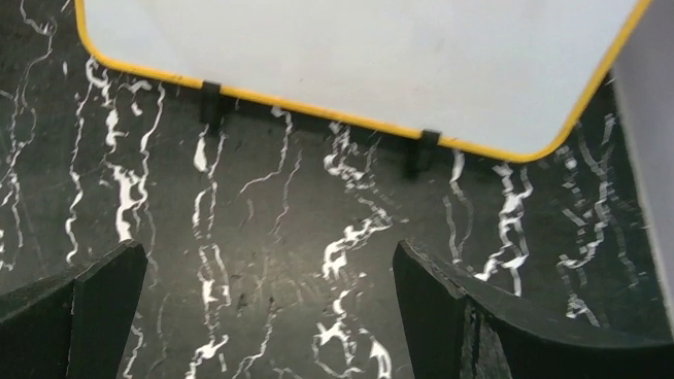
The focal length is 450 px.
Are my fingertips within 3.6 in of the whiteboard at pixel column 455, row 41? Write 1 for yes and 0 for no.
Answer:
0
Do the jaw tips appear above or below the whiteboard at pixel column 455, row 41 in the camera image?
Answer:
below
